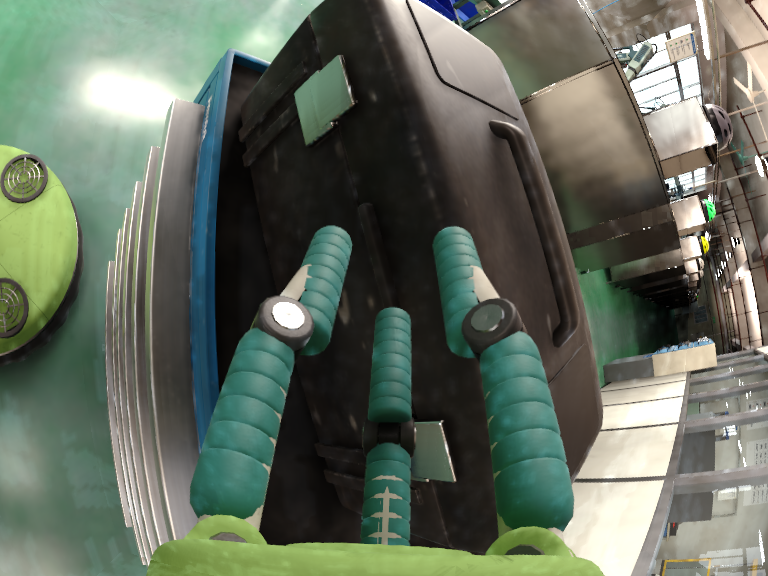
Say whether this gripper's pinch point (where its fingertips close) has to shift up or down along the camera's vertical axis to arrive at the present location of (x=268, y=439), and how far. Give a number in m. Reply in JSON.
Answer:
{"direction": "down", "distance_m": 0.027}

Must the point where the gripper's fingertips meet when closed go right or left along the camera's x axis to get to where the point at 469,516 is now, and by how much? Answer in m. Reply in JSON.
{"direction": "right", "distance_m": 0.049}

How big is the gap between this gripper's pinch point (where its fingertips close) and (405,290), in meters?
0.080

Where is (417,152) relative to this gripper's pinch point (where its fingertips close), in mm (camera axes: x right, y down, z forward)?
(15, -71, 63)

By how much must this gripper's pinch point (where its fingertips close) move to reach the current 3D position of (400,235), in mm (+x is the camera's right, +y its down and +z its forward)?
(6, -29, 77)

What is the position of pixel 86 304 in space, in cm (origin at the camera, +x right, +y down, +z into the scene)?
(-87.1, 4.8, 90.5)

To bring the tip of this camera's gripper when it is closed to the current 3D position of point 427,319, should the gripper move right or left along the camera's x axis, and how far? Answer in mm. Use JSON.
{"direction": "right", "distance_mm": 20}

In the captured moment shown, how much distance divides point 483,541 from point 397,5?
13.58 inches

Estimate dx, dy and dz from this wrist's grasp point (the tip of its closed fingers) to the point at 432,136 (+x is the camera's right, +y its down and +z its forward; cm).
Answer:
(2.3, -8.1, 6.4)

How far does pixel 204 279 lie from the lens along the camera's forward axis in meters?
0.261

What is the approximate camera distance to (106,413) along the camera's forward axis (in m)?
0.880

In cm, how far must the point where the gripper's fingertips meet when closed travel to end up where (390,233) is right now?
8.6

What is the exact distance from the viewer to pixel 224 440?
0.061m

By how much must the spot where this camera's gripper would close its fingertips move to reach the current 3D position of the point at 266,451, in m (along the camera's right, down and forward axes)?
(-0.024, 0.029, -0.065)

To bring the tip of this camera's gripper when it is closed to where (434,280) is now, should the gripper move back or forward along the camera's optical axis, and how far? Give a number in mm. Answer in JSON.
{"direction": "forward", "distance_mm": 67}

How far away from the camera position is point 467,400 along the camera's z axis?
19.4 centimetres

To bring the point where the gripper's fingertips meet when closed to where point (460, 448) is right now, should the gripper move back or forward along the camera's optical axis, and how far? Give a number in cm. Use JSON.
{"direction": "forward", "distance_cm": 7.0}

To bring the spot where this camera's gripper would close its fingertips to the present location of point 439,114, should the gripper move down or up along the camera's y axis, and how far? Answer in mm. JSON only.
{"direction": "up", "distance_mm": 100}

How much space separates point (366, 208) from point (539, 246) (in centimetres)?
13.4

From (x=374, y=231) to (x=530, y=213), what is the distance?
12.8cm
